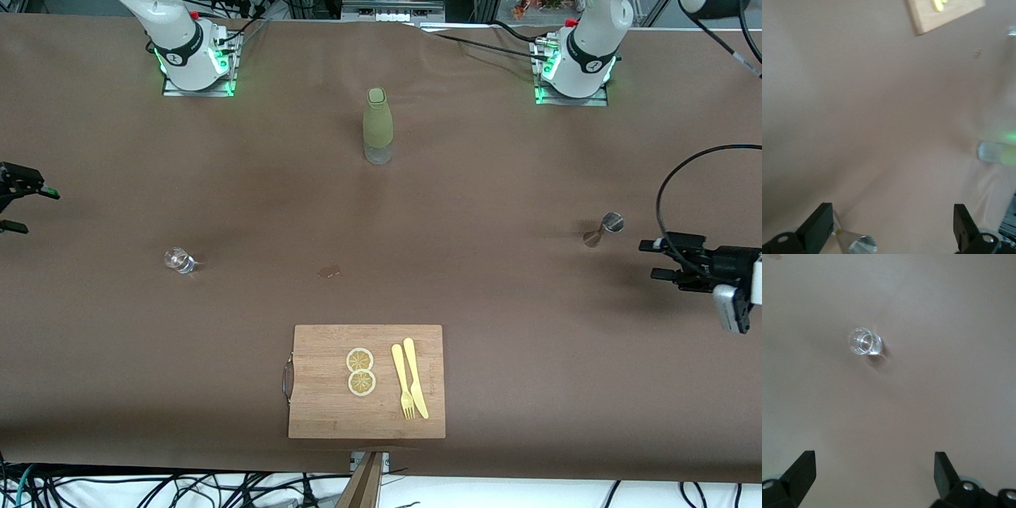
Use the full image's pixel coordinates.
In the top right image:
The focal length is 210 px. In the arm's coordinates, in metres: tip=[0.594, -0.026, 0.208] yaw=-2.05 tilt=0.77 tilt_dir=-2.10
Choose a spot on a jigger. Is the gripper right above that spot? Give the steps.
Jigger: at (855, 245)
Going straight down, the gripper lands at: (803, 158)
Gap right in the picture ~ 0.026 m
Gap up in the picture ~ -0.108 m
Picture right, in the arm's axes = (cos(yaw), sin(yaw)) = (cos(-2.05), sin(-2.05)) = (-0.461, -0.887)
Picture up, in the arm's axes = (-sin(yaw), cos(yaw)) = (0.887, -0.461)
Move = gap right * picture right + gap up * picture up = 0.026 * (-0.461, -0.887) + (-0.108) * (0.887, -0.461) = (-0.108, 0.027) m
Target = tip + move = (0.594, -0.026) + (-0.108, 0.027) = (0.486, 0.001) m
Length of the move = sqrt((-0.108)**2 + 0.027**2) = 0.111 m
Lined up (within 0.02 m)? 0.111 >= 0.02, so no
